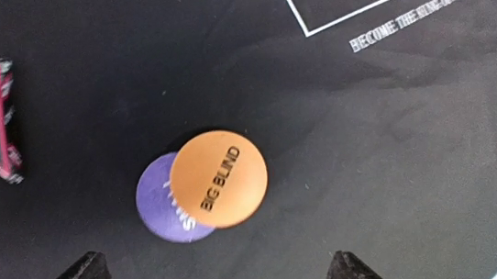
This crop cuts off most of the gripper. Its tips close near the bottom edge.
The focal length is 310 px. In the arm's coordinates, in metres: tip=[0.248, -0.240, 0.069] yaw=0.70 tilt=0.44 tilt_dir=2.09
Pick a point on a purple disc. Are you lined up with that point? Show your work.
Purple disc: pixel (162, 216)
Spot straight below the gripper: (210, 215)
Error right in the image ≈ -0.024 m
Error up in the image ≈ -0.001 m
Image right, in the arm's axes = (cos(yaw), sin(yaw)) = (cos(0.70), sin(0.70)) = (0.765, 0.644)
Image up, in the arm's axes = (-sin(yaw), cos(yaw)) = (-0.644, 0.765)
Move = error right × image right + error up × image up = -0.024 × (0.765, 0.644) + (-0.001) × (-0.644, 0.765) = (-0.018, -0.016) m
Target = tip + move = (0.248, -0.240) + (-0.018, -0.016) = (0.230, -0.256) m
Length of the move = √((-0.018)² + (-0.016)²) = 0.024 m
Lined up (within 0.02 m)? 0.024 ≥ 0.02, so no
